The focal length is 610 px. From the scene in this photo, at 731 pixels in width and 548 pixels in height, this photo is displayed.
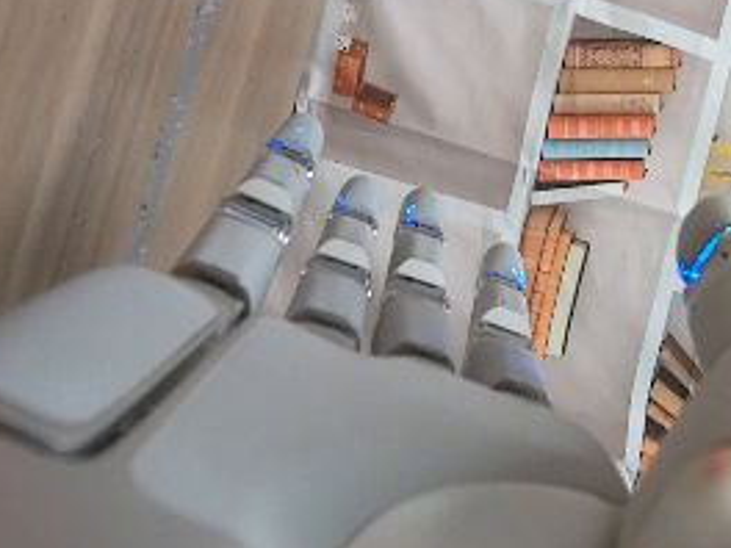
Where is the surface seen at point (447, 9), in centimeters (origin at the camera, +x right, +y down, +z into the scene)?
(7.3, -21.5, 51.9)

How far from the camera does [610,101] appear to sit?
1.724ft

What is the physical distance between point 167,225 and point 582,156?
0.376 m

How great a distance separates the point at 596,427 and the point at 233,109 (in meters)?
0.432

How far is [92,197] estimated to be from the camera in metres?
0.228

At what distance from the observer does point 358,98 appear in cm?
53.3

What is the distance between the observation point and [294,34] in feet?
1.464

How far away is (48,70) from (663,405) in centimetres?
56.9

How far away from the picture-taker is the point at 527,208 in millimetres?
543

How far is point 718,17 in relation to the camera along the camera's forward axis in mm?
509

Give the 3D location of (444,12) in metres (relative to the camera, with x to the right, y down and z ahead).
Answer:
(0.071, -0.213, 0.520)

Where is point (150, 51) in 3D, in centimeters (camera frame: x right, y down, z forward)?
(-7.7, -7.6, 23.3)

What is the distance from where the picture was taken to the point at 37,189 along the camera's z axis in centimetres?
19.2

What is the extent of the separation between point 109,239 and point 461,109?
355mm

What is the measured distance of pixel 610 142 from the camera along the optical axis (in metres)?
0.531

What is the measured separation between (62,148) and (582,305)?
18.48 inches

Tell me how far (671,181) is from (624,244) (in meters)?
0.071

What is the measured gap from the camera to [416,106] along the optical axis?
532 millimetres
